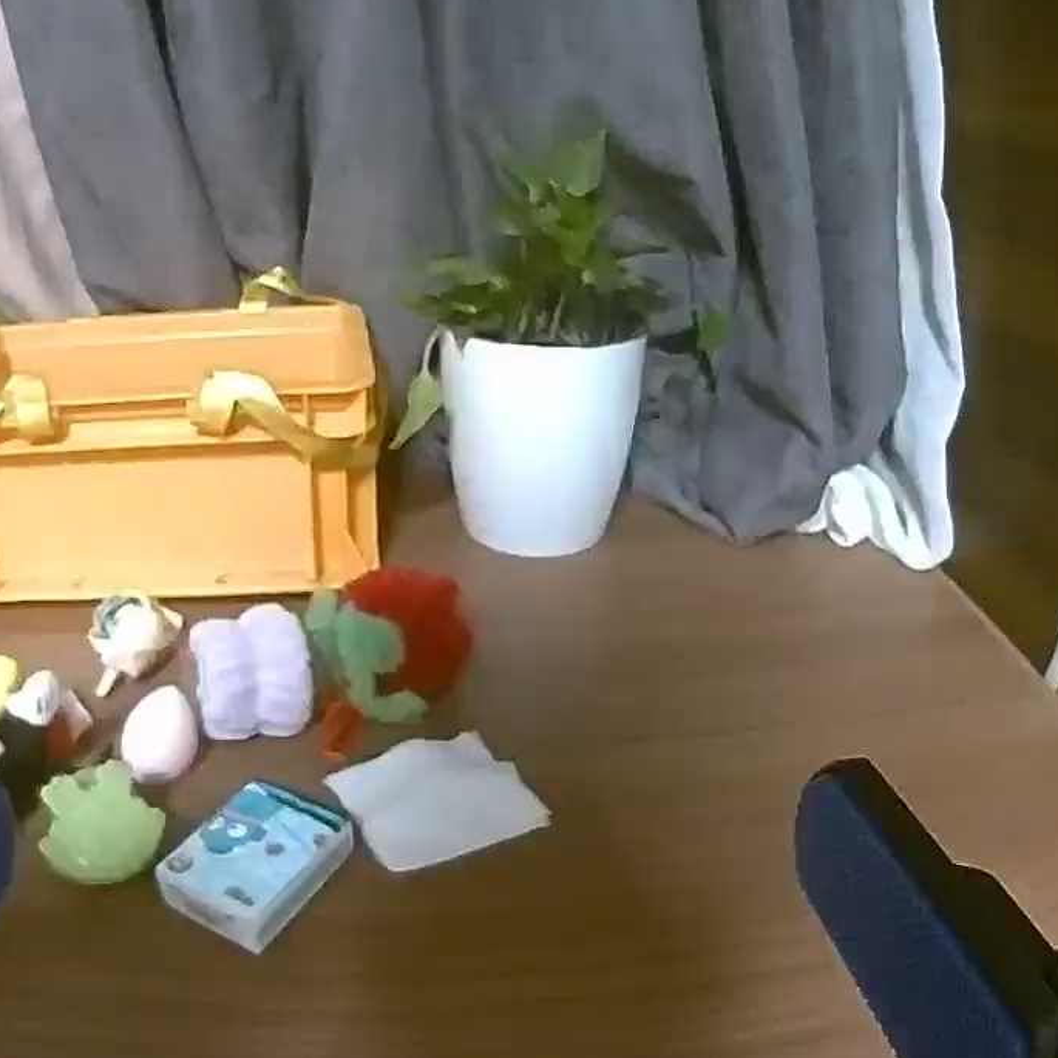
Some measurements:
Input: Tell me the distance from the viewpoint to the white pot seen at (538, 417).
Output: 58.8 cm
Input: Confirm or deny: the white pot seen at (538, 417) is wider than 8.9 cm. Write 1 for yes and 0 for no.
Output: 1
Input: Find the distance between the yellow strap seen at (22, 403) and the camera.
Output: 51.5 cm
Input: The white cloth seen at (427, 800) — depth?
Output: 42.5 cm
